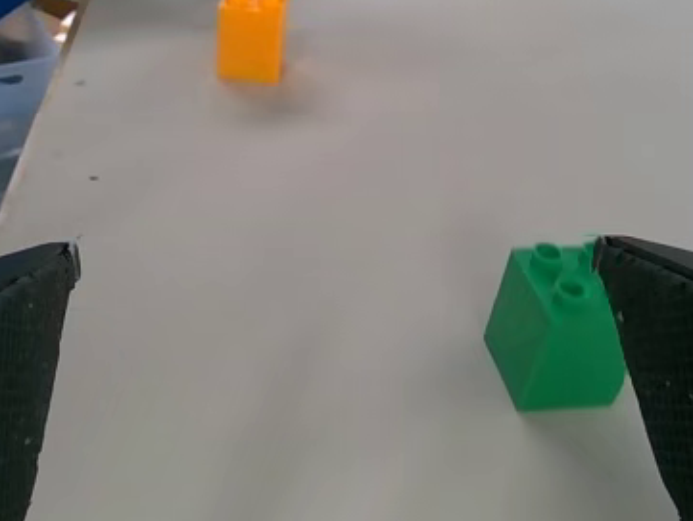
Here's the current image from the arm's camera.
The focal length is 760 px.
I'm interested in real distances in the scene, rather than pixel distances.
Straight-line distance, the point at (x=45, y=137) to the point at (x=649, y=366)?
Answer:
Around 0.272 meters.
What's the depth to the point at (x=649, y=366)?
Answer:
Around 0.092 meters.
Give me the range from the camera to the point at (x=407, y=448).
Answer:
Around 0.206 meters.
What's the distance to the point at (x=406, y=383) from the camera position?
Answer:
Around 0.223 meters.
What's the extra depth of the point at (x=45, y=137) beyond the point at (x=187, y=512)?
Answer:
Around 0.119 meters.
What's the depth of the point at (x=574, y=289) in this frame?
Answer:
Around 0.207 meters.
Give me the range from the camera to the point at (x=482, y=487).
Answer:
Around 0.200 meters.
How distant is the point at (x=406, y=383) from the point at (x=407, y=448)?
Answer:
Around 0.022 meters.
